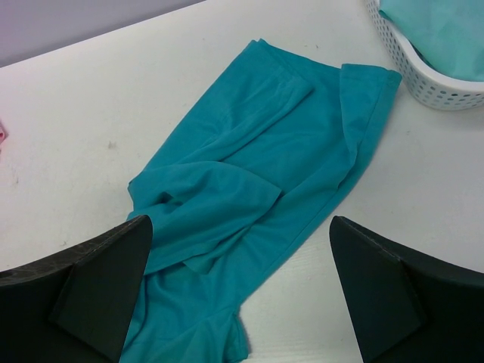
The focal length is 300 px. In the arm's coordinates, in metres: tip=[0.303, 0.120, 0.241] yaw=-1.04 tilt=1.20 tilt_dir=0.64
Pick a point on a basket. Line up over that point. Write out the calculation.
Basket: at (439, 91)
Going straight down, the gripper lands at: (290, 253)
Error right in the image ≈ 0.184 m
Error up in the image ≈ 0.173 m
Image right, in the arm's axes = (cos(yaw), sin(yaw)) = (cos(-1.04), sin(-1.04)) = (0.506, -0.862)
Image up, in the arm's axes = (-sin(yaw), cos(yaw)) = (0.862, 0.506)
Move = error right · image right + error up · image up = 0.184 · (0.506, -0.862) + 0.173 · (0.862, 0.506) = (0.242, -0.071) m
New position = tip + move = (0.303, 0.120) + (0.242, -0.071) = (0.545, 0.049) m
Distance to move = √(0.242² + (-0.071)²) = 0.252 m
Lined up already (within 0.02 m)? 0.252 ≥ 0.02, so no
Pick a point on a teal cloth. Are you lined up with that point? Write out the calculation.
Teal cloth: at (273, 147)
Going straight down, the gripper lands at: (290, 253)
Error right in the image ≈ -0.016 m
Error up in the image ≈ 0.145 m
Image right, in the arm's axes = (cos(yaw), sin(yaw)) = (cos(-1.04), sin(-1.04)) = (0.506, -0.862)
Image up, in the arm's axes = (-sin(yaw), cos(yaw)) = (0.862, 0.506)
Move = error right · image right + error up · image up = -0.016 · (0.506, -0.862) + 0.145 · (0.862, 0.506) = (0.117, 0.087) m
New position = tip + move = (0.303, 0.120) + (0.117, 0.087) = (0.420, 0.207) m
Distance to move = √(0.117² + 0.087²) = 0.146 m
Lined up (within 0.02 m)? 0.146 ≥ 0.02, so no
